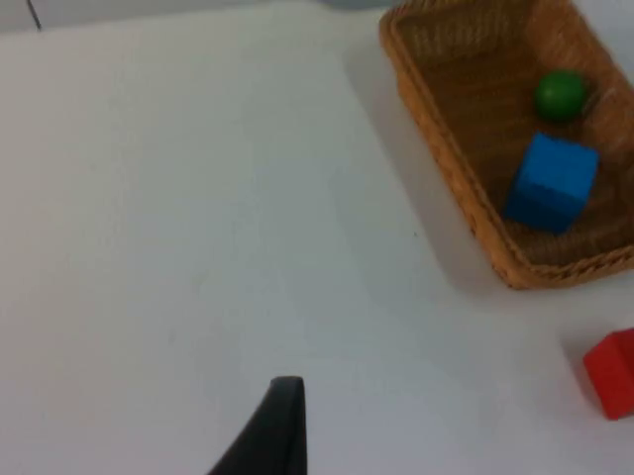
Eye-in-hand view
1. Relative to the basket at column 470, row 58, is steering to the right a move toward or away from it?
toward
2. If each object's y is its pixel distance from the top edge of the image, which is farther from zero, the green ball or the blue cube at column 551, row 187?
the blue cube
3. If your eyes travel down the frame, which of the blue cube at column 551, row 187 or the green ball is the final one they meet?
the blue cube
